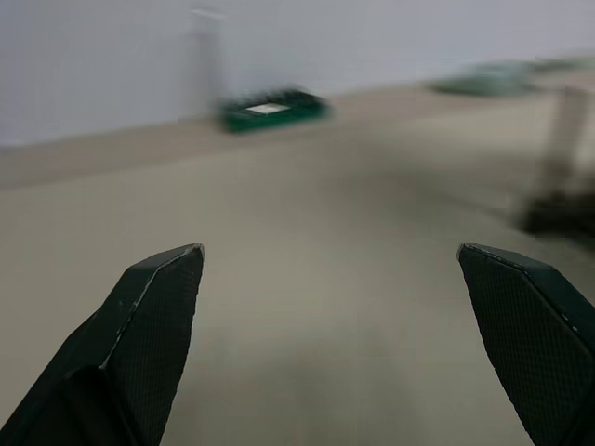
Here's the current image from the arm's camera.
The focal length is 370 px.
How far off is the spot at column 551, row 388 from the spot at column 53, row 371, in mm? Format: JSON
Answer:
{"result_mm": 84}
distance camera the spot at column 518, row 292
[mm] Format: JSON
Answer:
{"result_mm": 75}
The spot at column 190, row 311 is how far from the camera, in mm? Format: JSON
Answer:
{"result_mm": 90}
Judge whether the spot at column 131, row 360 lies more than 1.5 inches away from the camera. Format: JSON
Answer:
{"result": true}
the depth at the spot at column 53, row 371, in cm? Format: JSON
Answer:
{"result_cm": 5.6}
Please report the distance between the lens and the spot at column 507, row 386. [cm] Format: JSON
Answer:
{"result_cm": 7.9}
